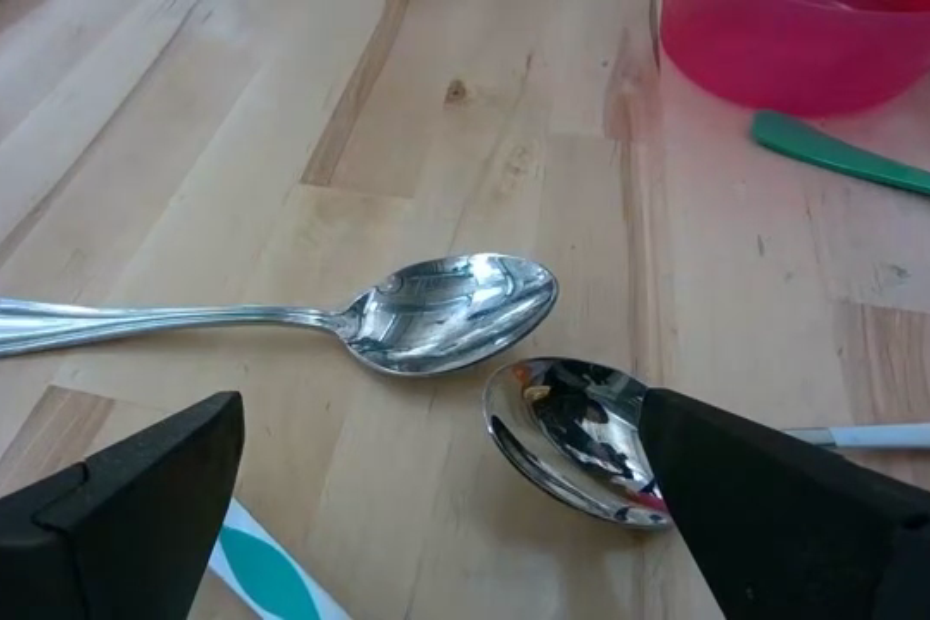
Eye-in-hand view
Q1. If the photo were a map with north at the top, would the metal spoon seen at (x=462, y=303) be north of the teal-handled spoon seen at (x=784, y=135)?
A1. no

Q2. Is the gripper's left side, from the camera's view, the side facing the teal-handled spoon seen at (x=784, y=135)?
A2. no

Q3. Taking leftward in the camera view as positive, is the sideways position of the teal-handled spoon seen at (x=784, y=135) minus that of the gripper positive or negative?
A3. negative

